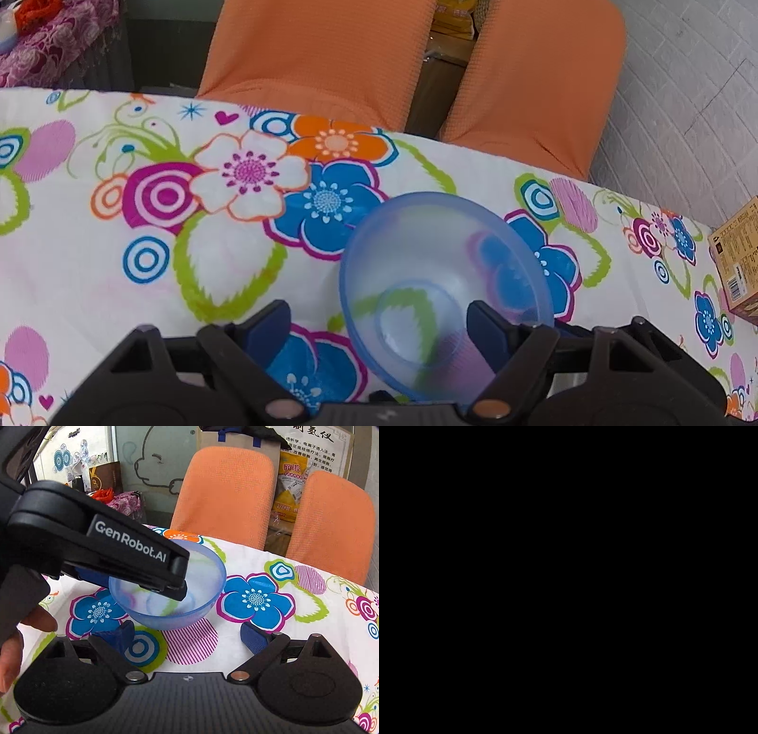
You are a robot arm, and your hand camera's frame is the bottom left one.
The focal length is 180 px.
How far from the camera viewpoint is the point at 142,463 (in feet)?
3.97

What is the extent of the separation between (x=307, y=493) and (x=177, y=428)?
1.01m

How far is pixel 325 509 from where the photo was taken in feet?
1.60

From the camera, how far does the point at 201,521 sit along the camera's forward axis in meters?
0.71

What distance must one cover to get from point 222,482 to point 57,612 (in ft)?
2.17

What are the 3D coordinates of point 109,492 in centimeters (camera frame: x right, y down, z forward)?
(-62.2, -68.1, 116.7)

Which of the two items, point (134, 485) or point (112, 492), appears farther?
point (134, 485)

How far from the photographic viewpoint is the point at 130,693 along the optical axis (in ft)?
0.15

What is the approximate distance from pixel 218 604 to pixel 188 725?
16.5 cm

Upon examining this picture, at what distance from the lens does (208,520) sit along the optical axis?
2.286 ft

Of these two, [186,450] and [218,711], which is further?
[186,450]

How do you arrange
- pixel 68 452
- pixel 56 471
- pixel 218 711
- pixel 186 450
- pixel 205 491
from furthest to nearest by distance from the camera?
1. pixel 56 471
2. pixel 68 452
3. pixel 186 450
4. pixel 205 491
5. pixel 218 711

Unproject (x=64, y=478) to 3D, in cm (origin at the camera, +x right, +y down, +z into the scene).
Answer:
(-158.5, -128.4, 158.0)

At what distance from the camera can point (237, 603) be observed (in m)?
0.20

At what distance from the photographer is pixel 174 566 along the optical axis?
0.317ft

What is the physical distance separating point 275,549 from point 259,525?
309 millimetres

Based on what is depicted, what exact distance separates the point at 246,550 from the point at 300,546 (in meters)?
0.46

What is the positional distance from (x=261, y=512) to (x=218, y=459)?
267mm

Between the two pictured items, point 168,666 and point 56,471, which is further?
point 56,471

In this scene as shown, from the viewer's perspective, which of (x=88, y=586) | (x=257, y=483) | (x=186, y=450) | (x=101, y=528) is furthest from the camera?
(x=186, y=450)

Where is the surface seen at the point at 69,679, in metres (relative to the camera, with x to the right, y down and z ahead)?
(-0.042, 0.035, 0.045)

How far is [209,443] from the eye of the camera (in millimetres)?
753

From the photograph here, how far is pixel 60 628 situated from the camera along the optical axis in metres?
0.17
